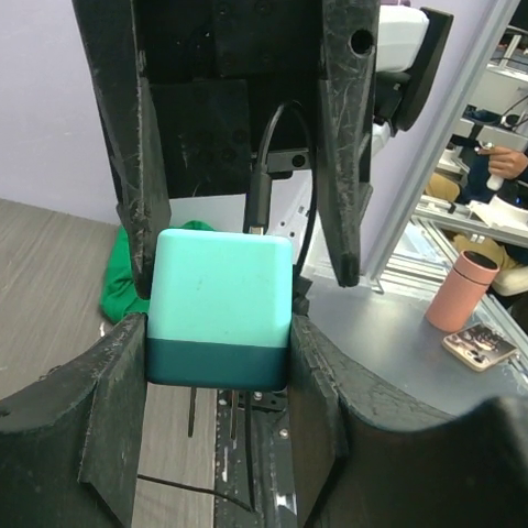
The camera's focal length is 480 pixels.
Quick check: width of the teal charger (cm)? No need to be exact.
Answer: 4 cm
